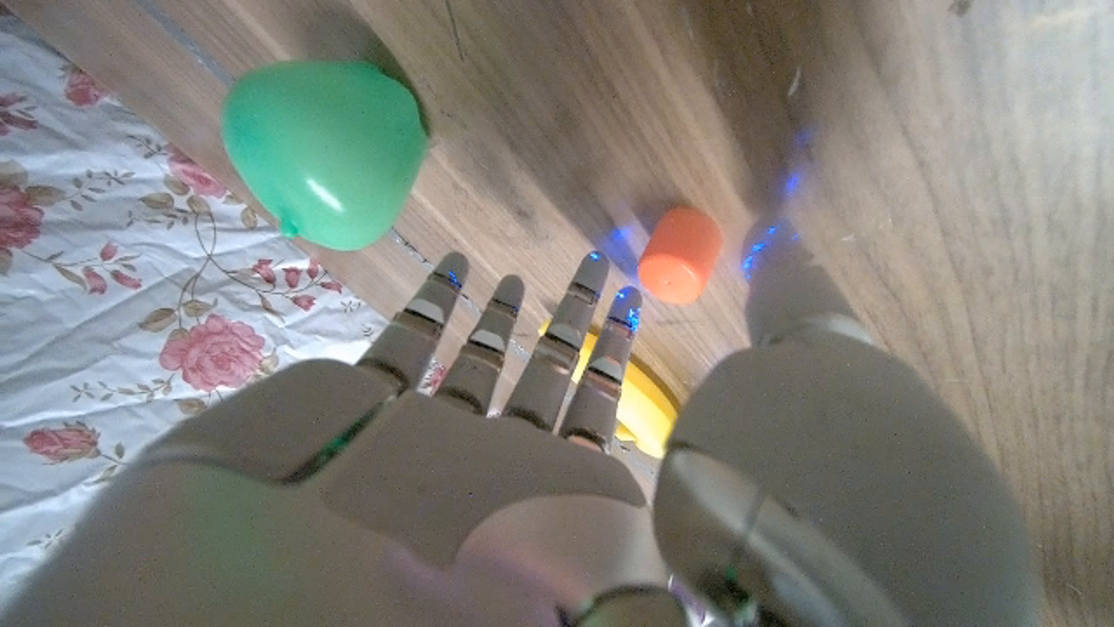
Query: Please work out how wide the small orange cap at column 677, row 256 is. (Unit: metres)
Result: 0.026 metres
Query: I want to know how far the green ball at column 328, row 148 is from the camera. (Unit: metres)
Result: 0.148 metres
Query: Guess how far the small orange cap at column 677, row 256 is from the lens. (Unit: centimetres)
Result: 14.2 centimetres
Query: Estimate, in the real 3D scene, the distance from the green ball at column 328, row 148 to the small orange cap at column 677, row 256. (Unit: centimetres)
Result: 13.6 centimetres
